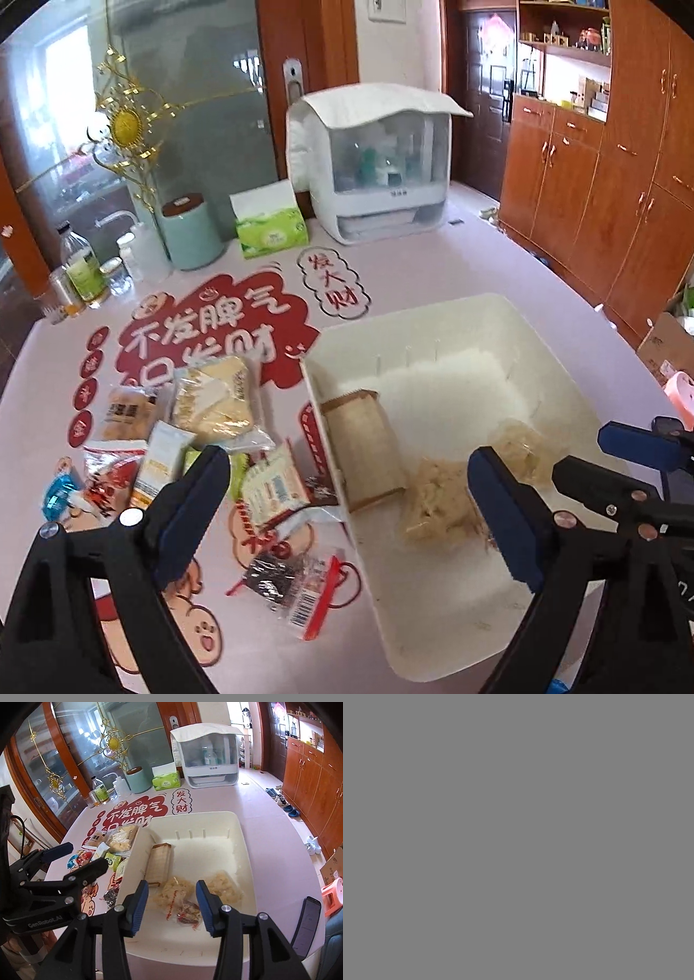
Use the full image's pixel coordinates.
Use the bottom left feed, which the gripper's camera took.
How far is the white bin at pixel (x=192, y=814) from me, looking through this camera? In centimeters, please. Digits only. 31.1
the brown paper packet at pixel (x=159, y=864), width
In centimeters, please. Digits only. 5.8
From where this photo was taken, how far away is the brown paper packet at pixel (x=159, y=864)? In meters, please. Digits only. 0.327
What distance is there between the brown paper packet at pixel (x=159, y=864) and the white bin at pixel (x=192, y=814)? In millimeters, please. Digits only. 148
